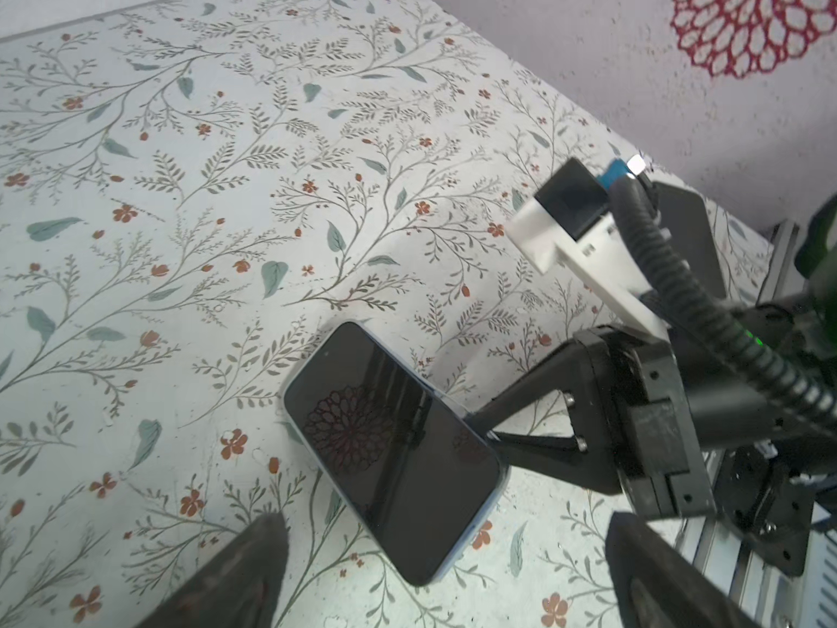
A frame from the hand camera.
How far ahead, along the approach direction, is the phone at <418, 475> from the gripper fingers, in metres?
0.077 m in the pointing direction.
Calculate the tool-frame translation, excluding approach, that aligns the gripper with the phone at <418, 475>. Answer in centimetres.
Move 1.3 cm left and 6.4 cm down.
